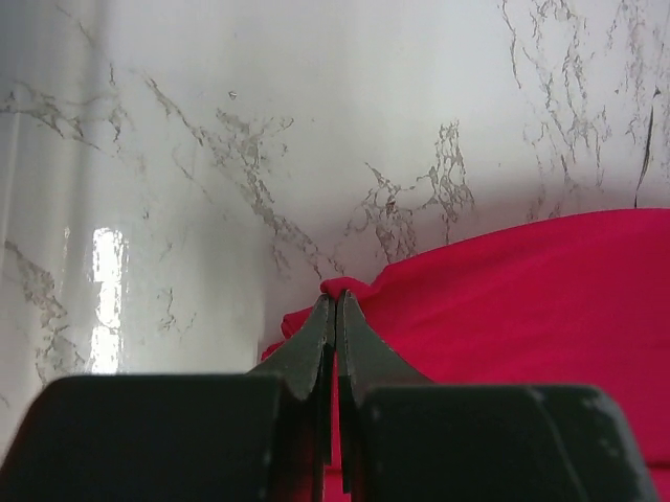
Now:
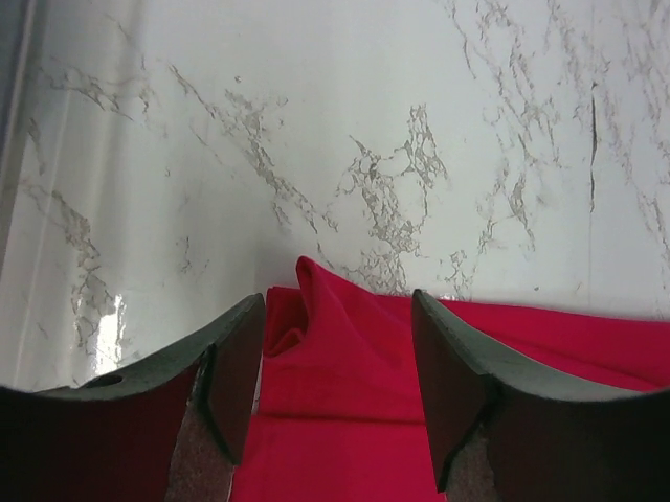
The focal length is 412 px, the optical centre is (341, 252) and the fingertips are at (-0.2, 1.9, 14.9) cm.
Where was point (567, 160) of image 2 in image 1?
[612, 184]
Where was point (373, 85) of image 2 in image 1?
[397, 97]
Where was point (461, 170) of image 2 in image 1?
[490, 200]
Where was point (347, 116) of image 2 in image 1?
[363, 138]
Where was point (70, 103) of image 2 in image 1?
[20, 129]
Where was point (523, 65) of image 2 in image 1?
[579, 69]
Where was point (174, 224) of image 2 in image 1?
[155, 274]
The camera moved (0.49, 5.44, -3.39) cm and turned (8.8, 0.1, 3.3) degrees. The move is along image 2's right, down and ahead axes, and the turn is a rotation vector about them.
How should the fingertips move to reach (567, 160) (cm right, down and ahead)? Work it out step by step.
Match in image 1: (612, 184)
Lens distortion: small
Without the rotation = (612, 184) rotated by (-8.8, -0.1, -3.3) degrees = (604, 233)
Shift in y = 233 - 160 = 73 px
Pixels from centre = 233 - 252 = -19 px
Depth = (focal length * move down - pixels from centre * move ahead) / shift = (412 * 5.44 - (-19) * (-3.39)) / 73 = (2241.28 - 64.41) / 73 = 2176.87 / 73 = 29.8 cm
Right of the camera: about 16.6 cm
Down from the camera: about -6.8 cm
Offset = (right, down, depth) - fingertips = (16.6, -6.8, 29.8) - (-0.2, 1.9, 14.9) = (16.8, -8.7, 14.9) cm
Between the fingers? no
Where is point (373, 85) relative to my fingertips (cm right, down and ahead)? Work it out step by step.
Match in image 1: (397, 97)
Lens distortion: small
Without the rotation = (397, 97) rotated by (-8.8, -0.1, -3.3) degrees = (387, 163)
Shift in y = 163 - 85 = 78 px
Pixels from centre = 163 - 252 = -89 px
Depth = (focal length * move down - pixels from centre * move ahead) / shift = (412 * 5.44 - (-89) * (-3.39)) / 78 = (2241.28 - 301.71) / 78 = 1939.57 / 78 = 24.9 cm
Right of the camera = (x - centre x) * depth / focal length = (373 - 341) * 24.9 / 412 = 1.9 cm
Down from the camera = (y - centre y) * depth / focal length = (85 - 252) * 24.9 / 412 = -10.1 cm
Offset = (right, down, depth) - fingertips = (1.9, -10.1, 24.9) - (-0.2, 1.9, 14.9) = (2.1, -12.0, 10.0) cm
Between the fingers? no
